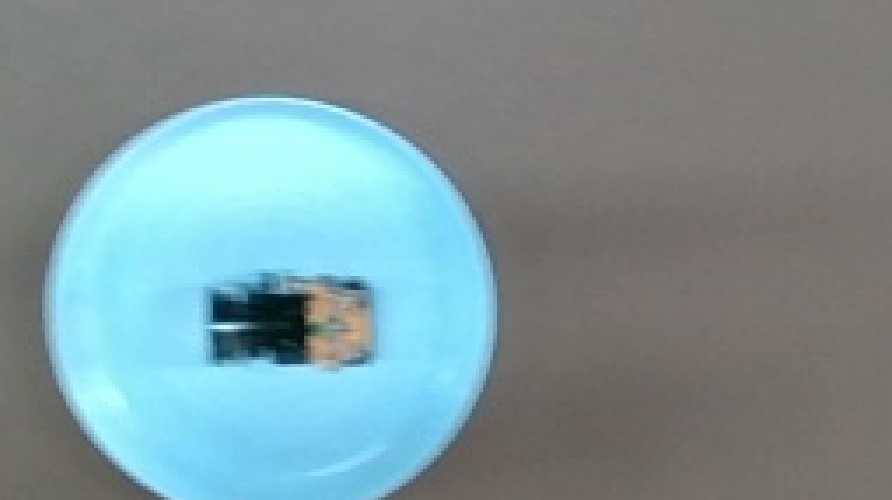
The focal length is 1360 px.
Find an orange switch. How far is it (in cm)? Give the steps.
Position in the image: (295, 323)
Opposite edges: (211, 323), (372, 323)
Apparent span = 372 - 211 = 161 px
Actual span ≈ 7.1 cm
Depth = focal length * actual span / apparent span = 1360 * 7.1 / 161 = 60.0 cm
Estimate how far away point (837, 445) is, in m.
0.620
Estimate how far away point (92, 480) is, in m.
0.598
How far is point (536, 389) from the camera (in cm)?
60.5
